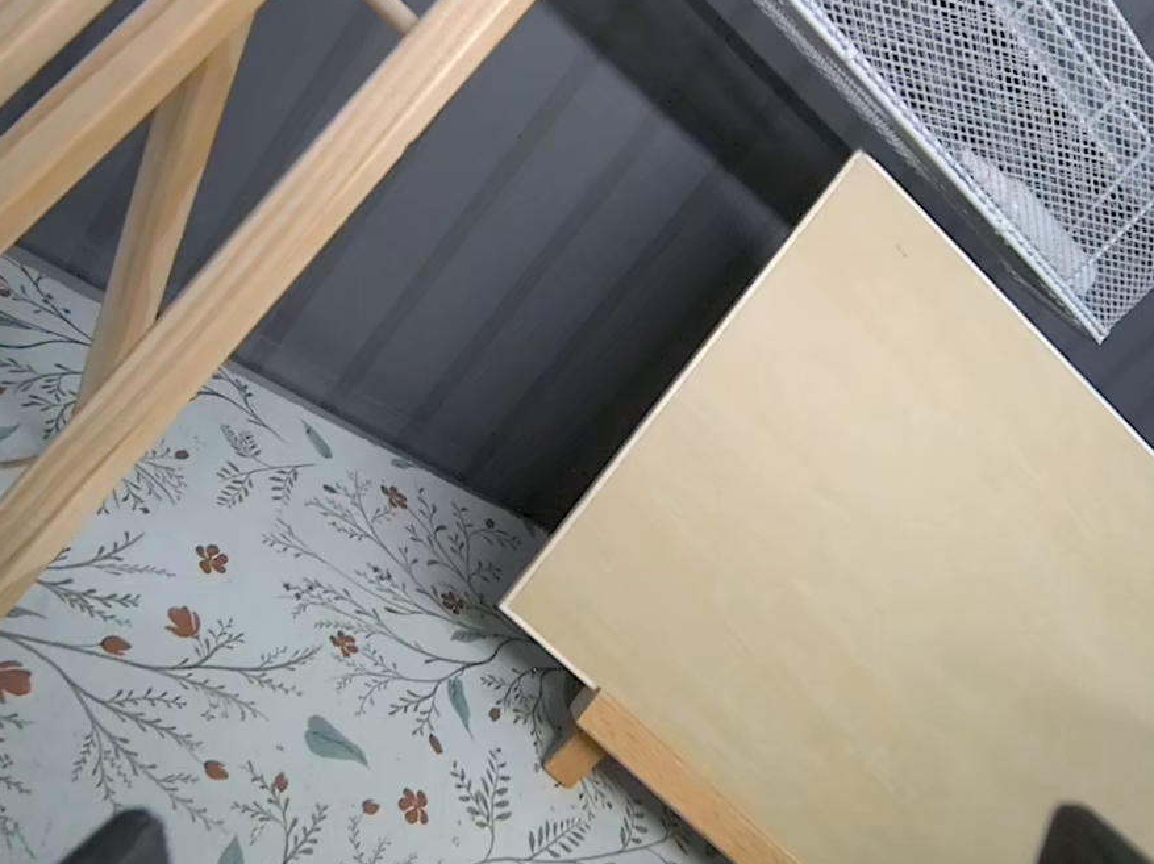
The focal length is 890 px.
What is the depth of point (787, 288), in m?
0.47
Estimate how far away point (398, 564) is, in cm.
50.7
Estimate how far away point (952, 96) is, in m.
0.44
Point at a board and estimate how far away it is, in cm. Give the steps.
Position in the image: (891, 577)
Edges: (773, 840), (1132, 430)
Size in pixels = √((1132 − 773)² + (840 − 430)²) = 545 px
Physical size ≈ 29.4 cm
Depth = focal length × physical size / size in pixels = 890 × 29.4 / 545 = 48.0 cm
